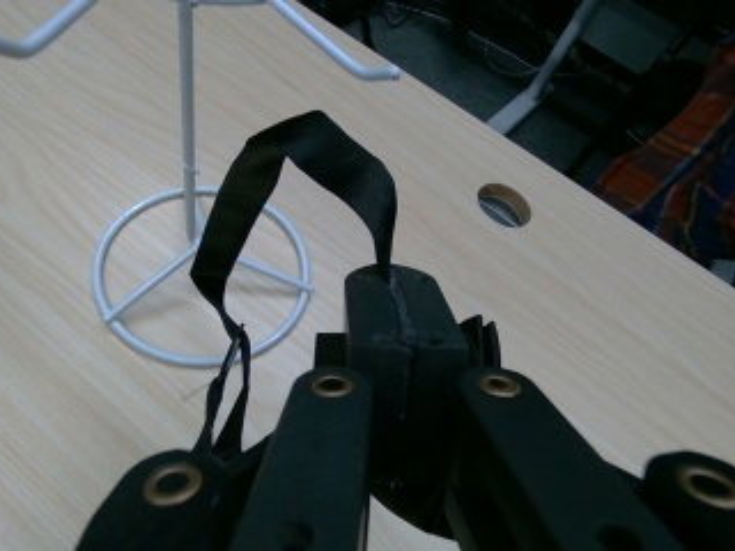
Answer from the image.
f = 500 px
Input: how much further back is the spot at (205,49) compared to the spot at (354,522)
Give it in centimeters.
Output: 39.7 cm
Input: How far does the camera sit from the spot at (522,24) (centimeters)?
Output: 190.7 cm
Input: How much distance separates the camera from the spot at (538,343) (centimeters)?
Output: 36.4 cm
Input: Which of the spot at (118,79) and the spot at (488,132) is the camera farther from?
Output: the spot at (488,132)
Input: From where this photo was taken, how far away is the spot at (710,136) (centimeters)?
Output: 87.0 cm
